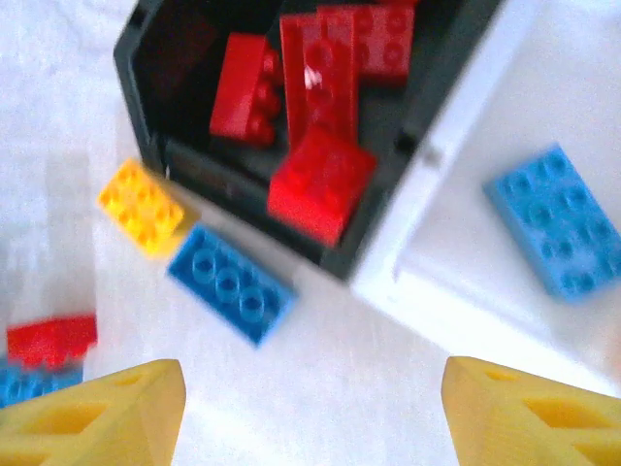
Give the true size of the blue brick at (220,276) along its longest axis.
0.063m
Roughly how far is the blue brick at (220,276) from the blue lego at (568,240) in the actual scene?
0.159m
